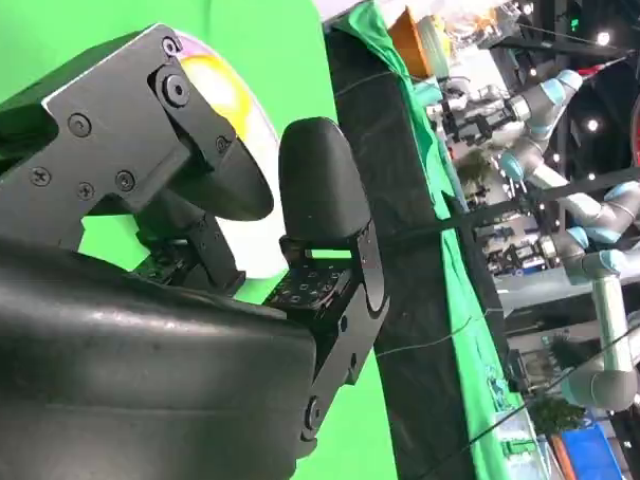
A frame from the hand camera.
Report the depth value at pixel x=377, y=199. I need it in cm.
Approximately 106.7 cm.
